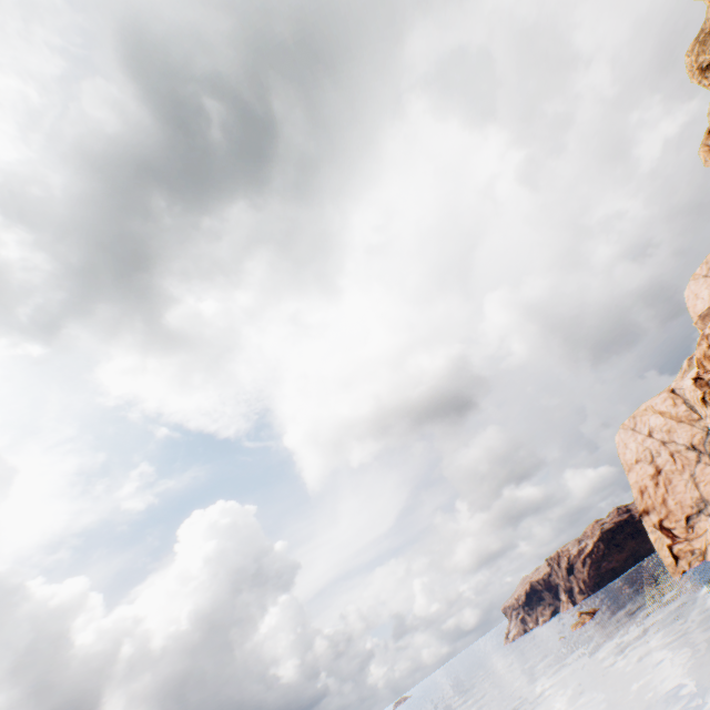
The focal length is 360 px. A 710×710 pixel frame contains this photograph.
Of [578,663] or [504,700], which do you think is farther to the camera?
[504,700]

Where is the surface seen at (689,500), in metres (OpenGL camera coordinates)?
(71.37, -31.13, -75.75)

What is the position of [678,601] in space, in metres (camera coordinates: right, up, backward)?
(49.62, -37.87, -54.47)

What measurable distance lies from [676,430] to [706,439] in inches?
227

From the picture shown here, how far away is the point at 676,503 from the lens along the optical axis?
77812 mm

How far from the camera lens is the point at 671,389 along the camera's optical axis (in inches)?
3147

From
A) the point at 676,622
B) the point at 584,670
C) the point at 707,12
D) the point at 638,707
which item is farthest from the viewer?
the point at 584,670

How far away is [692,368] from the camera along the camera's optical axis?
7431 centimetres

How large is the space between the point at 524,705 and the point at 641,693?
1304 inches

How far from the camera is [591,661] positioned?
55.9 m

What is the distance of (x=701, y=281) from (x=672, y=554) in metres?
58.6

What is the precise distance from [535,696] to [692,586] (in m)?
31.3

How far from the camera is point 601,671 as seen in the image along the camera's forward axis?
49031 millimetres

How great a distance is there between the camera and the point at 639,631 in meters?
53.8

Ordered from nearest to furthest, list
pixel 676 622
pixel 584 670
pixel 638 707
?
pixel 638 707, pixel 676 622, pixel 584 670

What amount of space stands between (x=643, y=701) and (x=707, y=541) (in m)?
49.1

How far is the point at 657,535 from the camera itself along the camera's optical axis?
76688mm

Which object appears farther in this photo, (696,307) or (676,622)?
(696,307)

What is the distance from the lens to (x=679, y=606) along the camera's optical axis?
5238 cm

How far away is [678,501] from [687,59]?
284 ft

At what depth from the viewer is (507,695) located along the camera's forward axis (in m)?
72.6

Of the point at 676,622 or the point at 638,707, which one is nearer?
the point at 638,707

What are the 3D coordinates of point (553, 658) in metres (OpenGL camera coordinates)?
(41.98, -64.32, -75.25)
